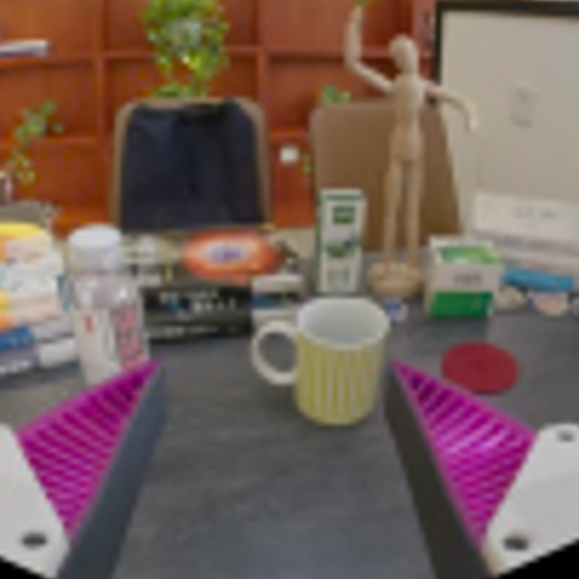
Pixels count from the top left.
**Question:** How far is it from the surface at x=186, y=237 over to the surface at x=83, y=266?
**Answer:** 13.9 inches

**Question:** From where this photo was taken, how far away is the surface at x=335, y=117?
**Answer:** 45.3 inches

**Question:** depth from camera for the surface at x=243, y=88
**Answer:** 95.3 inches

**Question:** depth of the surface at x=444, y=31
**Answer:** 52.2 inches

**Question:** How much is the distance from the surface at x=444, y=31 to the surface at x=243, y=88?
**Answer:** 52.6 inches

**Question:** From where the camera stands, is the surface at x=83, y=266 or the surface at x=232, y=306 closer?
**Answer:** the surface at x=83, y=266

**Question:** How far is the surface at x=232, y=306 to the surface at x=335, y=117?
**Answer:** 29.1 inches

